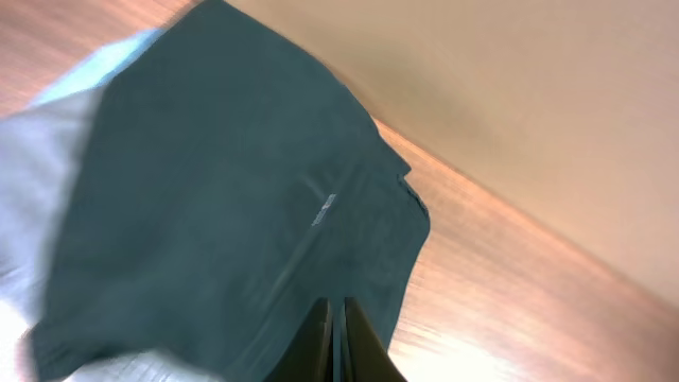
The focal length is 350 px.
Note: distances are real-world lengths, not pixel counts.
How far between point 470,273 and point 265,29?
0.372 metres

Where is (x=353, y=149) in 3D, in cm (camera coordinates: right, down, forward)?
(1.1, -3.4, 26.9)

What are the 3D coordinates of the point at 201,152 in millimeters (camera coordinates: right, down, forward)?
(-88, -25, 218)

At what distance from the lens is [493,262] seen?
46.9 centimetres

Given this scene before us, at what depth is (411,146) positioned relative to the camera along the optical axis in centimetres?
45.5

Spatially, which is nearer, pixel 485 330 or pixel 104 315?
pixel 104 315

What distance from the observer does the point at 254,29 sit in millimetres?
255

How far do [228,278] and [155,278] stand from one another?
0.042 m

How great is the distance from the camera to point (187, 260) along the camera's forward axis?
20.5 centimetres

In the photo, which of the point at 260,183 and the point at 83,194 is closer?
the point at 83,194

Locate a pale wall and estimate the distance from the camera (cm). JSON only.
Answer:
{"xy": [530, 106], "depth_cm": 33.1}

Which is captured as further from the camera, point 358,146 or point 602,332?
point 602,332

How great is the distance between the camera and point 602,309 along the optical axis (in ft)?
1.784

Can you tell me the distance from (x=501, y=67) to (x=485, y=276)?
10.80 inches

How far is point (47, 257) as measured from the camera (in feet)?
0.583

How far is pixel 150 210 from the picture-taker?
0.198 metres

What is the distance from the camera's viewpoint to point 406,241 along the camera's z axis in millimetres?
285

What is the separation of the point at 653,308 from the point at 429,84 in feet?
2.012
